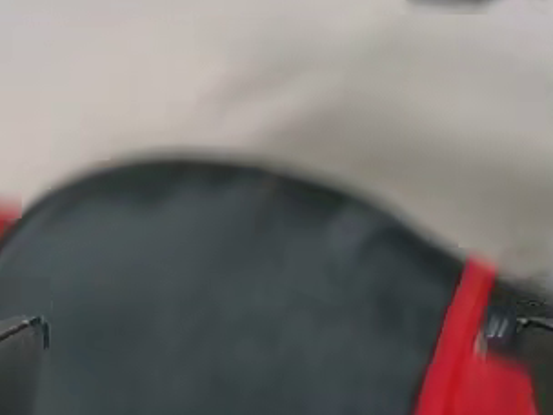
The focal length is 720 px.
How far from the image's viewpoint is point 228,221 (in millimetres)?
296

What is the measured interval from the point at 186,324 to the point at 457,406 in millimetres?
92

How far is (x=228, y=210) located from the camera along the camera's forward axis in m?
0.302

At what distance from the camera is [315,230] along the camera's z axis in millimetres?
296

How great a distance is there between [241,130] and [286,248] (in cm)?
12.6

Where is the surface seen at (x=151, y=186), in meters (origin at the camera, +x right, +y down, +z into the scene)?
(-0.055, -0.009, 0.310)

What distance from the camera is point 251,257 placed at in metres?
0.276

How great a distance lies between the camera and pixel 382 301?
0.860 ft

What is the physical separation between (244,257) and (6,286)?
0.293ft

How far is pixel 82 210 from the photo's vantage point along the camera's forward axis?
0.288 m

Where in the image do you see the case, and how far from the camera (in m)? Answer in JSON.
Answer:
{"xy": [244, 332], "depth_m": 0.241}

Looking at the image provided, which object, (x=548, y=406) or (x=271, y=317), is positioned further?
(x=271, y=317)

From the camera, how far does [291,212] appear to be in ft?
1.003

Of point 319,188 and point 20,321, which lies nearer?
point 20,321

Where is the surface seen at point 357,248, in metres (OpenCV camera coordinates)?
(0.032, 0.017, 0.289)

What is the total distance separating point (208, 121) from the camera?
401mm

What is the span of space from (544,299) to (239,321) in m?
0.113

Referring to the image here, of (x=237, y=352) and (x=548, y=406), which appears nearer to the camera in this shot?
(x=548, y=406)
